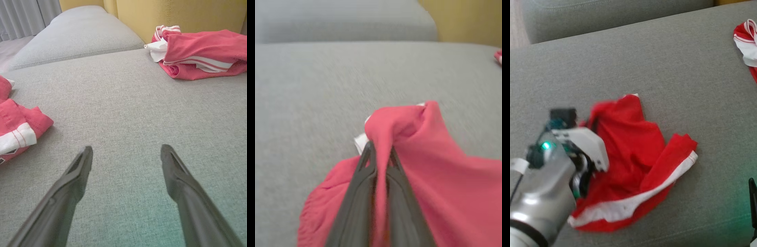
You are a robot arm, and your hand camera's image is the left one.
Depth reading at the yellow backrest at (x=178, y=13)? No need to be exact. ~56 cm
Check if pixel (x=12, y=51) is closer to camera than pixel (x=93, y=77). Answer yes or no. no
How far off is pixel (x=232, y=166) from whoever took this picture? No need to be exact. ~16 cm
Between pixel (x=148, y=197) and the yellow backrest at (x=178, y=13), how far is it? No need to be exact. ~61 cm
